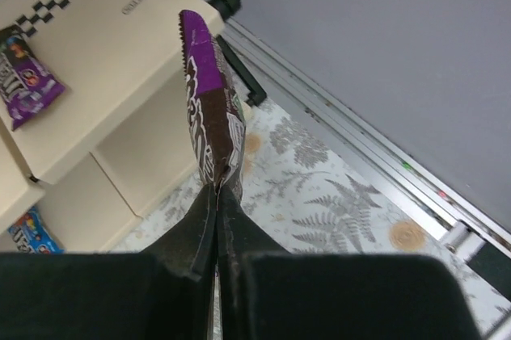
Tell me the width of the purple candy bag at pixel (214, 107) in the real world.
Best guess: 2.4 centimeters.
Estimate the distance from the camera to the purple candy bag at pixel (214, 107).
15.1 centimeters.
